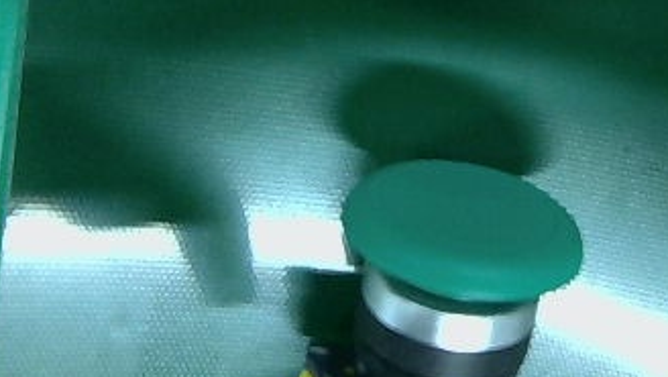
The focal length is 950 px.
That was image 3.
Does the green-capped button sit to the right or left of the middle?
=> right
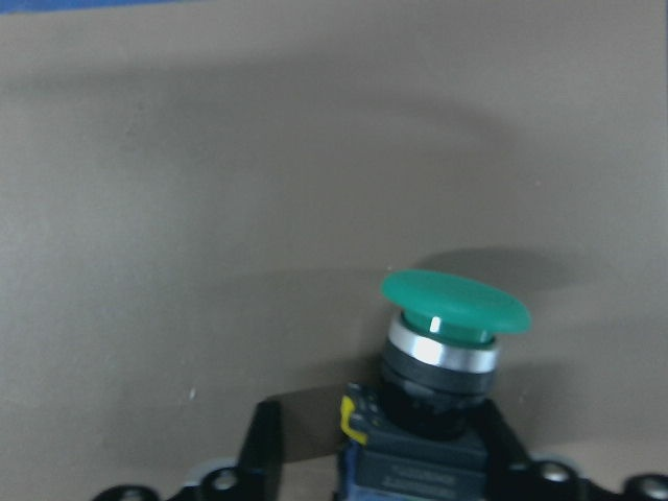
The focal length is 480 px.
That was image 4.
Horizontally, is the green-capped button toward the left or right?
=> right
